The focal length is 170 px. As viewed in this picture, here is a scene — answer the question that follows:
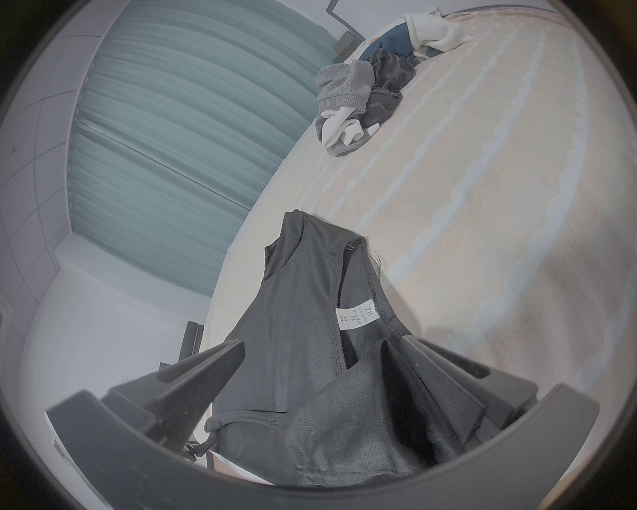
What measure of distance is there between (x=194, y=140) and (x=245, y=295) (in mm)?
1530

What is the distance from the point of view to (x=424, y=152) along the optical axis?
0.524 feet

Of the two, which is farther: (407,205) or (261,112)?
(261,112)

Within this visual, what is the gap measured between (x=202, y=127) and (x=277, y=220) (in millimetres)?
1393

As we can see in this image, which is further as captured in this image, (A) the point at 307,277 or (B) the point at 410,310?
(A) the point at 307,277

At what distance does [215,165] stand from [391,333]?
1.757 meters

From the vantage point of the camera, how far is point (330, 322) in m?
0.168

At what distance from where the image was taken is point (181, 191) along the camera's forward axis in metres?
1.340

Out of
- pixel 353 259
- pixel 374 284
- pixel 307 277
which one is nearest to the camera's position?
pixel 374 284

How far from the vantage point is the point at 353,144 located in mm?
283

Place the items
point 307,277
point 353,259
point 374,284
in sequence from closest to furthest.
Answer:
point 374,284
point 353,259
point 307,277

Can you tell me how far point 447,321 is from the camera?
0.305 ft

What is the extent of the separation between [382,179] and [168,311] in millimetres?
2781

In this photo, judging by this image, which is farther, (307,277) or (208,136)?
(208,136)

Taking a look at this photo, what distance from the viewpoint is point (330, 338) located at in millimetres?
156

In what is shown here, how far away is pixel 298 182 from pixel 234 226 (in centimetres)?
149.1

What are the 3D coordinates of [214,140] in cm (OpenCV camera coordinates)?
(-88.0, -97.2, 116.0)

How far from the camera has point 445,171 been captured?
0.132m

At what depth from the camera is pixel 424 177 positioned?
15.0cm

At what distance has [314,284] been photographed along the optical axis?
8.56 inches

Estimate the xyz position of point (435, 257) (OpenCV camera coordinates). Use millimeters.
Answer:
(91, 2, 117)

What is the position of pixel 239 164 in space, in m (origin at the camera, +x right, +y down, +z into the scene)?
(-0.707, -0.805, 1.349)

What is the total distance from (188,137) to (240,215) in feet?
2.929
